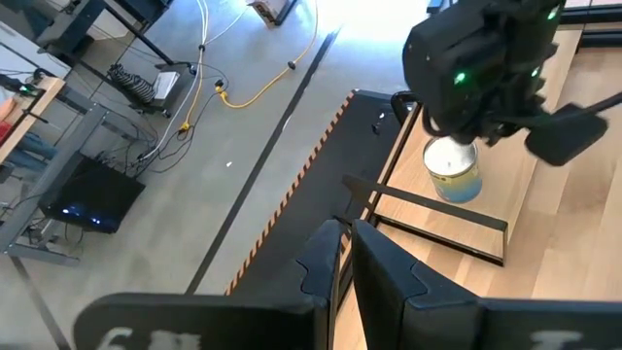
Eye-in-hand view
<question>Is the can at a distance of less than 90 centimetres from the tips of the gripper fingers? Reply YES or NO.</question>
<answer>YES</answer>
